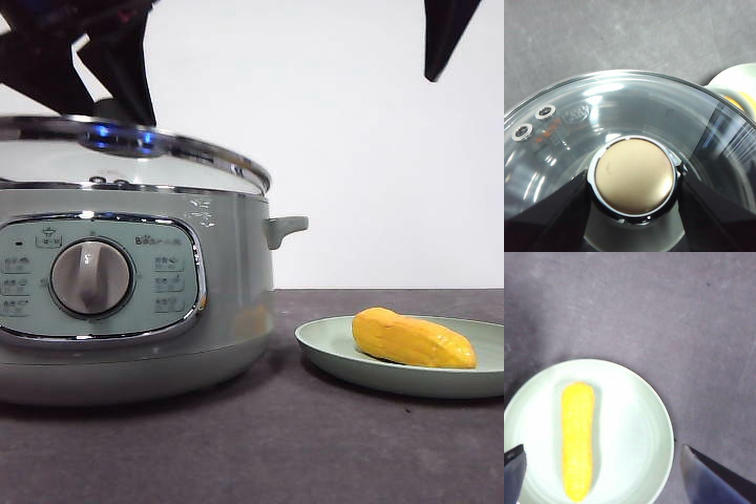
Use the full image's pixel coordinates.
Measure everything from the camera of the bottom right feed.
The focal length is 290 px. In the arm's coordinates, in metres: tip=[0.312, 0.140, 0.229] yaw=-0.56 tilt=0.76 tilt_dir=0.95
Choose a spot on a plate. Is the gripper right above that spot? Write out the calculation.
Plate: pixel (641, 436)
Going straight down, the gripper lands at: (591, 486)
Gap right in the picture ≈ 0.059 m
Gap up in the picture ≈ 0.061 m
Picture right, in the arm's axes = (cos(yaw), sin(yaw)) = (cos(-0.56), sin(-0.56)) = (0.847, -0.531)
Picture up, in the arm's axes = (-sin(yaw), cos(yaw)) = (0.531, 0.847)
Move = gap right * picture right + gap up * picture up = 0.059 * (0.847, -0.531) + 0.061 * (0.531, 0.847) = (0.082, 0.020) m
Target = tip + move = (0.312, 0.140) + (0.082, 0.020) = (0.394, 0.160) m
Distance to move = sqrt(0.082^2 + 0.020^2) = 0.084 m
Lined up (within 0.02 m)? 0.084 >= 0.02, so no
